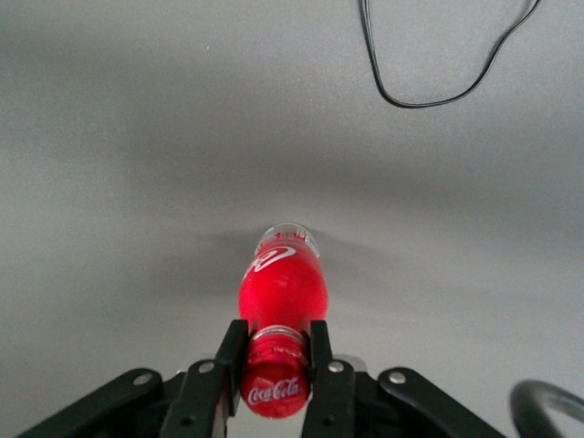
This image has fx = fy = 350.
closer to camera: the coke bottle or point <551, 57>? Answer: the coke bottle
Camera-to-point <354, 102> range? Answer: 28.0 centimeters
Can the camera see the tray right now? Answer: no
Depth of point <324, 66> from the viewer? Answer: 27.5 centimeters
